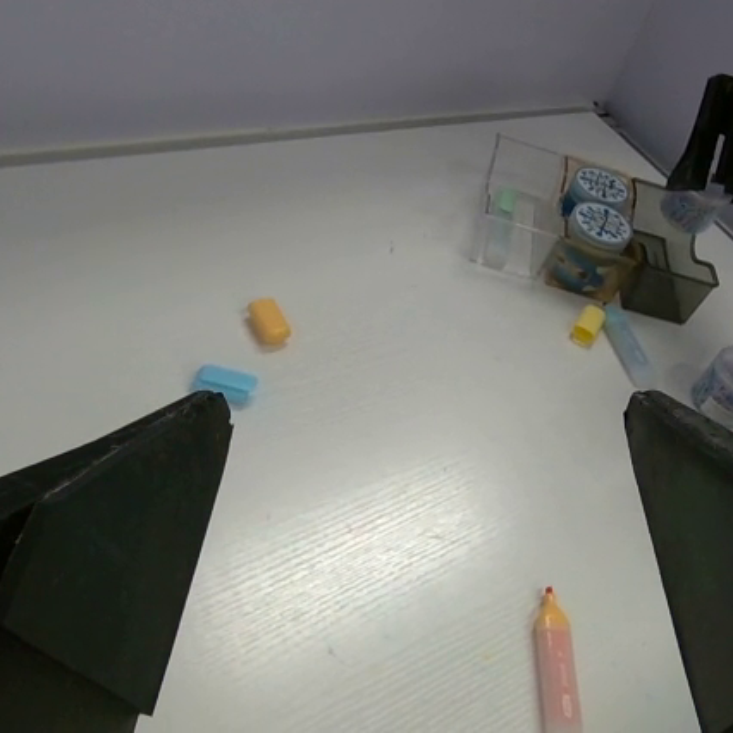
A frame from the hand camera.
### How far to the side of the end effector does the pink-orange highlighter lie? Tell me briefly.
Around 2.8 inches to the right.

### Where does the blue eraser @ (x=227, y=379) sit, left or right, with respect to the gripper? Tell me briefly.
The answer is left.

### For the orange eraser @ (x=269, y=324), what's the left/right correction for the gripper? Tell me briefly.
That's 5.5 inches to the left.

